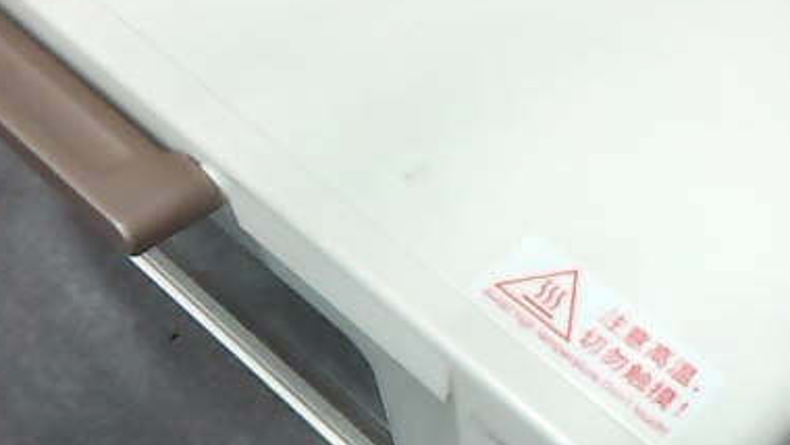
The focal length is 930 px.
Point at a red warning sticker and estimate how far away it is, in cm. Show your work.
Pixel: (614, 352)
Opposite edges: (505, 262), (692, 414)
Span in pixels = √((692 - 505)² + (414 - 262)²) = 241 px
Actual span ≈ 5.1 cm
Distance = focal length · actual span / span in pixels = 930 · 5.1 / 241 = 19.7 cm
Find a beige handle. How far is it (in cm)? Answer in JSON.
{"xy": [142, 188], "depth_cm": 22.1}
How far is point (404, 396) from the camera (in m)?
0.248
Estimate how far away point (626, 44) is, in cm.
23.2
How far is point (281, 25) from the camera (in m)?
0.230
